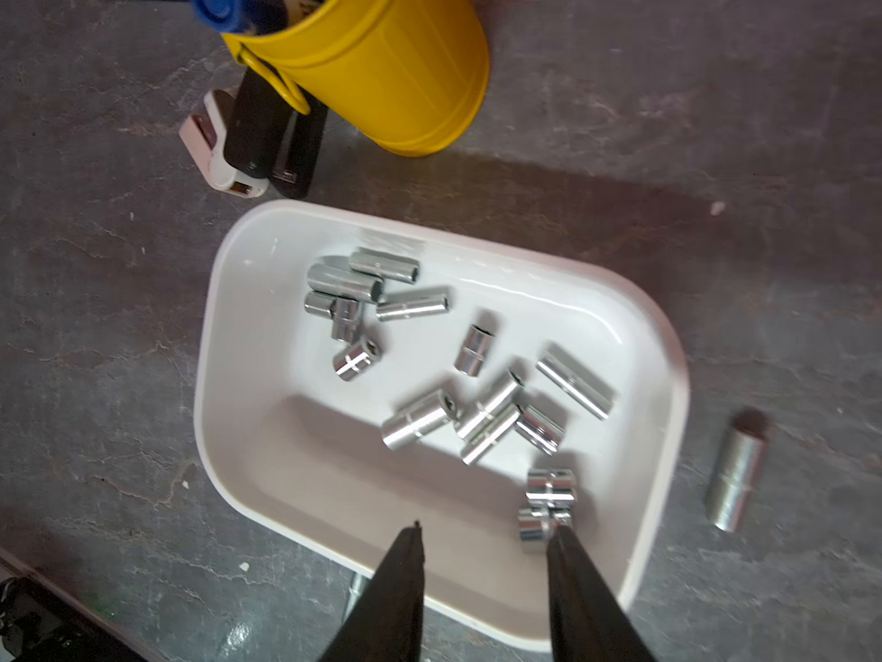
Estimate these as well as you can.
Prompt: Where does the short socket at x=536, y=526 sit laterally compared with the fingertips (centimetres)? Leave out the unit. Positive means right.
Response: 3.1

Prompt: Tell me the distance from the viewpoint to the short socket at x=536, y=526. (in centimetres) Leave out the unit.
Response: 22.0

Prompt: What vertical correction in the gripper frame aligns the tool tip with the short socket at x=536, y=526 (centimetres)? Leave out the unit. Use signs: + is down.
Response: 10.1

